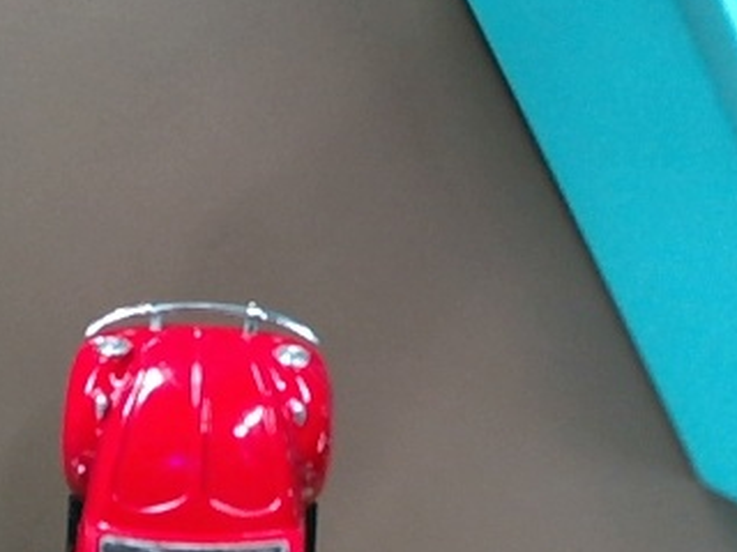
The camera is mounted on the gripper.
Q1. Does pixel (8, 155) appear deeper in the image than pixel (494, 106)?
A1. No.

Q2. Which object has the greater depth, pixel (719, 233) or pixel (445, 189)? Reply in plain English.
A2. Pixel (445, 189) is the farther one.

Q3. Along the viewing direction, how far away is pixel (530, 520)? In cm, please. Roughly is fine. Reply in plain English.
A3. The camera is 32 centimeters from pixel (530, 520).

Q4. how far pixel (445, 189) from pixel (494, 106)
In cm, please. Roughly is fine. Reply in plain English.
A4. About 3 centimeters apart.

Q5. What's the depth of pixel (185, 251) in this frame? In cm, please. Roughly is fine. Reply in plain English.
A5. Looks like 27 centimeters.

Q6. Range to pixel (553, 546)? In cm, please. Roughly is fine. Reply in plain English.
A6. Depth: 33 centimeters.

